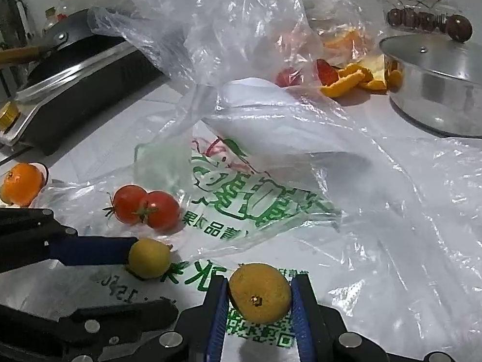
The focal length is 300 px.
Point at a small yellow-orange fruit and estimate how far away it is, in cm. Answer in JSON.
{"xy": [260, 292], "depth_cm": 10.9}
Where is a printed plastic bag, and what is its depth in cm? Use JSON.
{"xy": [263, 197], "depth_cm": 20.6}
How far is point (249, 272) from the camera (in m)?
0.115
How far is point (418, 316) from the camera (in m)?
0.117
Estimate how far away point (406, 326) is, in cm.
11.7
